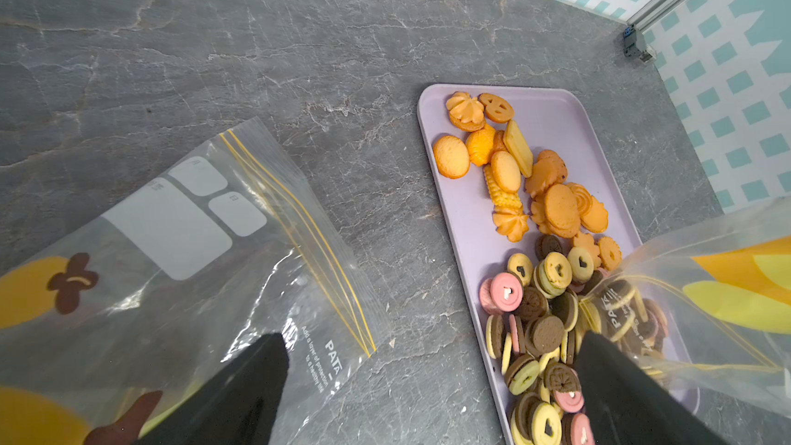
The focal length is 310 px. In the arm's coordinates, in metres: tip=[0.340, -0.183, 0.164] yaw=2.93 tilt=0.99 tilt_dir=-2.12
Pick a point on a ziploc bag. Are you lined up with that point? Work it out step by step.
Ziploc bag: at (218, 261)
Going straight down, the gripper lands at: (336, 342)
Offset right in the image: about -0.072 m
Offset up in the image: about 0.035 m
Image right, in the arm's axes = (cos(yaw), sin(yaw)) = (cos(2.93), sin(2.93)) = (-0.978, 0.210)
Image up, in the arm's axes = (-sin(yaw), cos(yaw)) = (-0.210, -0.978)
Move = offset right * image right + offset up * image up = -0.072 * (-0.978, 0.210) + 0.035 * (-0.210, -0.978) = (0.063, -0.049) m
Target = tip + move = (0.340, -0.183) + (0.063, -0.049) = (0.403, -0.232) m
Distance to move = sqrt(0.063^2 + (-0.049)^2) = 0.080 m
Lined up (within 0.02 m)? 0.080 >= 0.02, so no
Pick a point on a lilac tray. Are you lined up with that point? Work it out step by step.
Lilac tray: at (549, 111)
Going straight down, the gripper lands at: (336, 342)
Offset right in the image: about 0.253 m
Offset up in the image: about 0.260 m
Image right, in the arm's axes = (cos(yaw), sin(yaw)) = (cos(2.93), sin(2.93)) = (-0.978, 0.210)
Image up, in the arm's axes = (-sin(yaw), cos(yaw)) = (-0.210, -0.978)
Move = offset right * image right + offset up * image up = 0.253 * (-0.978, 0.210) + 0.260 * (-0.210, -0.978) = (-0.302, -0.201) m
Target = tip + move = (0.340, -0.183) + (-0.302, -0.201) = (0.038, -0.384) m
Distance to move = sqrt((-0.302)^2 + (-0.201)^2) = 0.363 m
Lined up (within 0.02 m)? 0.363 >= 0.02, so no
